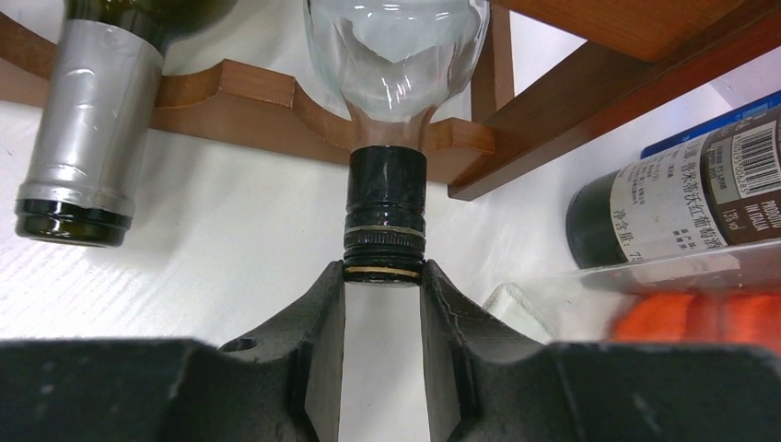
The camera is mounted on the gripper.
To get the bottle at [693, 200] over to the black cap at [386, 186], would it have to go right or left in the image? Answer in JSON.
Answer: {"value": "left"}
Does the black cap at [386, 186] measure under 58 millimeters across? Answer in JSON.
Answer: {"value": true}
